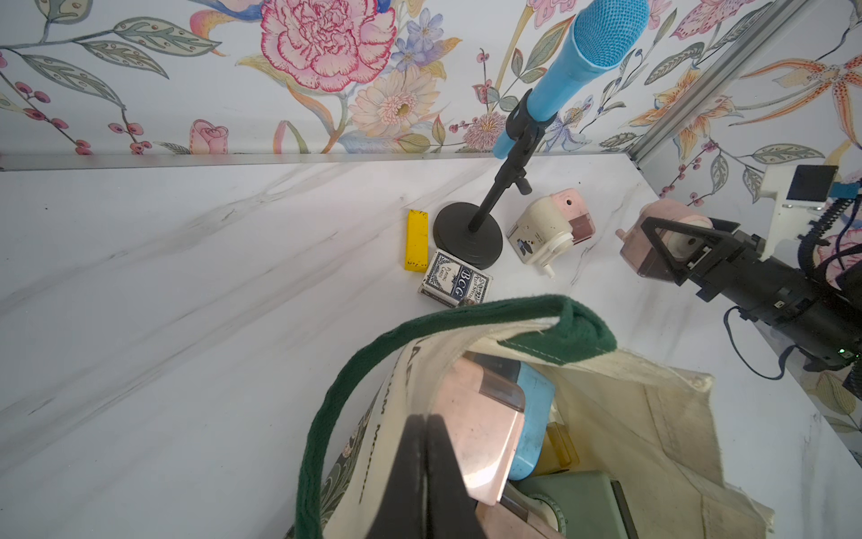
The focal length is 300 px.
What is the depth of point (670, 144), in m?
0.72
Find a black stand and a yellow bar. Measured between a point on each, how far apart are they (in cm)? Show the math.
Black stand: pixel (468, 234), depth ≈ 45.0 cm
Yellow bar: pixel (417, 218), depth ≈ 44.3 cm
Offset in the image plane ≈ 7.8 cm
Depth offset = 45.0 − 44.3 = 0.7 cm
Straight-line distance = √(offset in the image plane² + depth offset²) = √(7.8² + 0.7²) = 7.8 cm
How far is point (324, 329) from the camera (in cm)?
34.8
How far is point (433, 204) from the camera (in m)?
0.48
